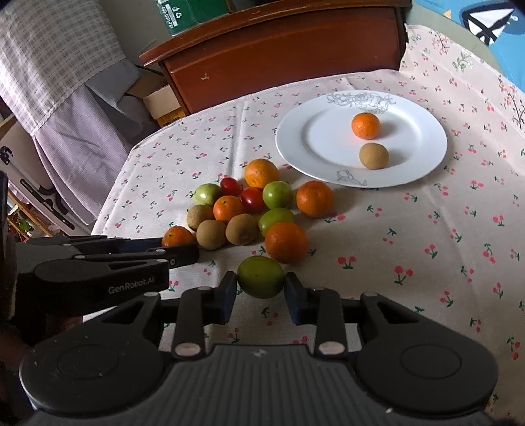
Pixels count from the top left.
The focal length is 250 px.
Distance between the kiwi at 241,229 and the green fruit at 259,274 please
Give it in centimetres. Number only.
7.1
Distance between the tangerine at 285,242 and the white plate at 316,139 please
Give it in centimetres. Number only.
15.8
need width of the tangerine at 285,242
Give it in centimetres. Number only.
3.2
